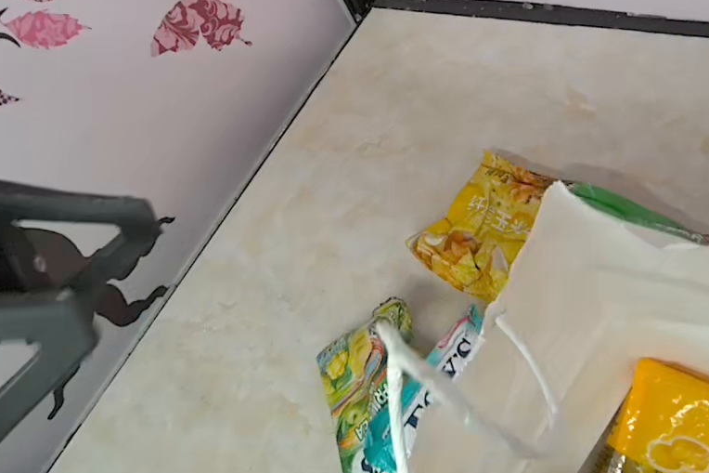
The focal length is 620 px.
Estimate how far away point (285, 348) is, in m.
0.619
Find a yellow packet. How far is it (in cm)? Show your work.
Pixel: (466, 248)
Edges: (448, 281), (505, 159)
Span in pixels = √((505 − 448)² + (281 − 159)²) = 135 px
Actual span ≈ 13.2 cm
Depth = focal length × actual span / span in pixels = 620 × 13.2 / 135 = 60.6 cm
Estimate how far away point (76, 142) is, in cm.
68.7
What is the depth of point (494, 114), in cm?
67.4
